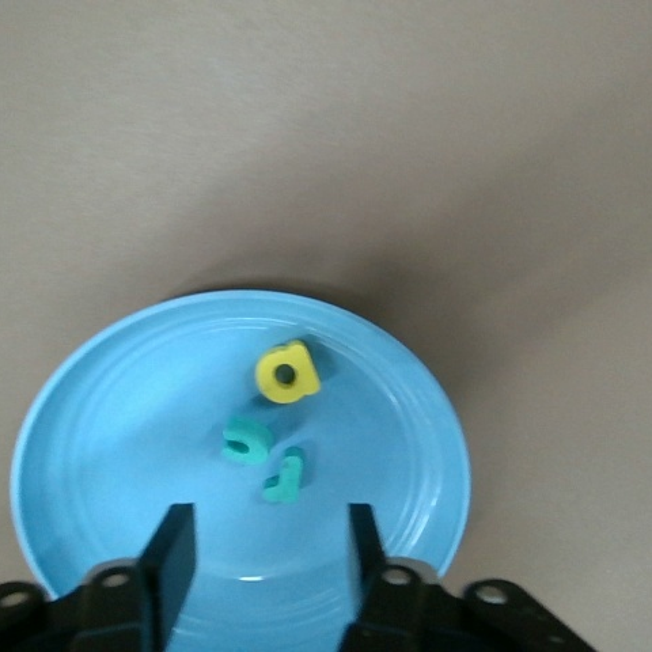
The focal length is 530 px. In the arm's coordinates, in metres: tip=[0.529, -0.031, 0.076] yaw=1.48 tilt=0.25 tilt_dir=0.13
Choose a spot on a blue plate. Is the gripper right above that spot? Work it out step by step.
Blue plate: pixel (95, 448)
Going straight down, the gripper lands at: (270, 413)
Error right in the image ≈ -0.080 m
Error up in the image ≈ -0.014 m
Image right, in the arm's axes = (cos(yaw), sin(yaw)) = (cos(1.48), sin(1.48)) = (0.091, 0.996)
Image up, in the arm's axes = (-sin(yaw), cos(yaw)) = (-0.996, 0.091)
Move = error right × image right + error up × image up = -0.080 × (0.091, 0.996) + (-0.014) × (-0.996, 0.091) = (0.007, -0.081) m
Target = tip + move = (0.529, -0.031) + (0.007, -0.081) = (0.536, -0.112) m
Length of the move = √(0.007² + (-0.081)²) = 0.081 m
Lined up (within 0.02 m)? 0.081 ≥ 0.02, so no
